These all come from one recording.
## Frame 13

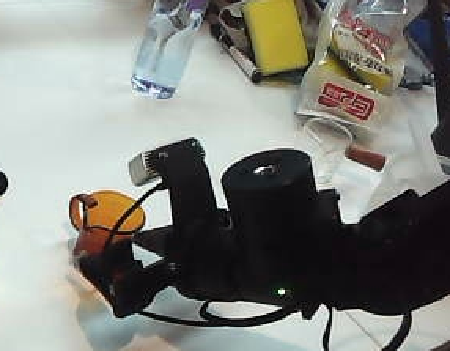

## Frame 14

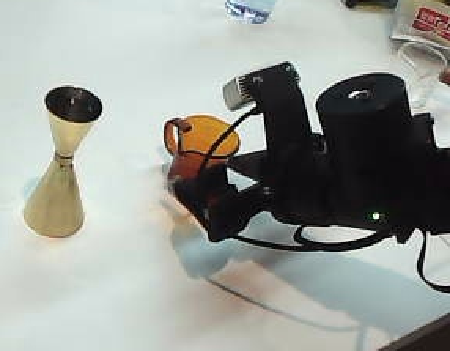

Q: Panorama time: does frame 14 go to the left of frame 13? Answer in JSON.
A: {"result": "yes"}
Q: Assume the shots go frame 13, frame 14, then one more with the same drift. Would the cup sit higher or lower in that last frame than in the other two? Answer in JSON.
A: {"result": "higher"}
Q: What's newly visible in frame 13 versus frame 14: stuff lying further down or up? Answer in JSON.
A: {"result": "up"}
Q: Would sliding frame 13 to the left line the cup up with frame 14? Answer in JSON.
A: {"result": "no"}
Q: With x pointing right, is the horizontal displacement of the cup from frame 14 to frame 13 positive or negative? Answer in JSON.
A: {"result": "negative"}
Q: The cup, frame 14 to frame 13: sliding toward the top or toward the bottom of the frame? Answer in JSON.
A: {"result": "toward the bottom"}
